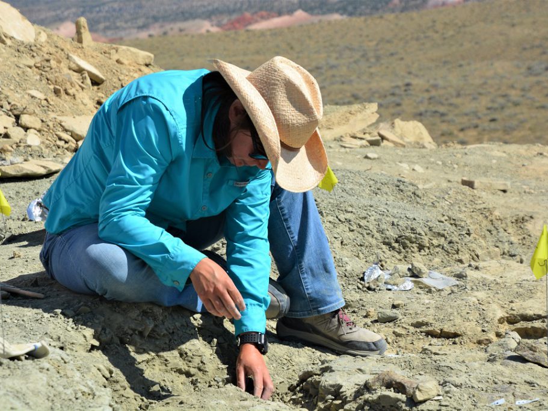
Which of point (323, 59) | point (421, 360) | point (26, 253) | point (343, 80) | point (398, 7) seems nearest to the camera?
point (421, 360)

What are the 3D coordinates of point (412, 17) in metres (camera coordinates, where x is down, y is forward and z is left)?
(-9.21, 33.98, -6.80)

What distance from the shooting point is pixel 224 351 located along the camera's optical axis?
286 centimetres

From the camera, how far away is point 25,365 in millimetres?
2204

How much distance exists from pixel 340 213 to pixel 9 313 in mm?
2563

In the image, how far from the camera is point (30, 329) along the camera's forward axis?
2467mm

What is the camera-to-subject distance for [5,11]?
7.28 metres

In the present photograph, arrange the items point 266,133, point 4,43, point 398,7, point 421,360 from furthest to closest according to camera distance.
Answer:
point 398,7, point 4,43, point 421,360, point 266,133

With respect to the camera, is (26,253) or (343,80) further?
(343,80)

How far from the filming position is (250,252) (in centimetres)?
270

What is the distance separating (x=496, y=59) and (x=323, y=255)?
22.0m

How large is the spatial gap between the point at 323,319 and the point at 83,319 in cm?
106

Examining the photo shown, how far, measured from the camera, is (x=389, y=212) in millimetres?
4822

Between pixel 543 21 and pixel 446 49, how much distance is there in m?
4.59

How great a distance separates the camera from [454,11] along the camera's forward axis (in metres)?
34.1

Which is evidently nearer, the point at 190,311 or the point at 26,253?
the point at 190,311

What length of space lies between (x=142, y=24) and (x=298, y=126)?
155ft

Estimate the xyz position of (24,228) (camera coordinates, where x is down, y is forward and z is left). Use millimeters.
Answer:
(146, 4431, 1599)

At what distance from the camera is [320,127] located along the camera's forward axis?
862 centimetres

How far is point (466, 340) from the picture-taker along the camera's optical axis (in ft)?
10.7

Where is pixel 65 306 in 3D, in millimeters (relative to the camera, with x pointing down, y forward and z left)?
(385, 2639, 794)

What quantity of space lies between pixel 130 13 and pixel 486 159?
51.5 metres

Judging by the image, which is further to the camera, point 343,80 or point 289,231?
point 343,80
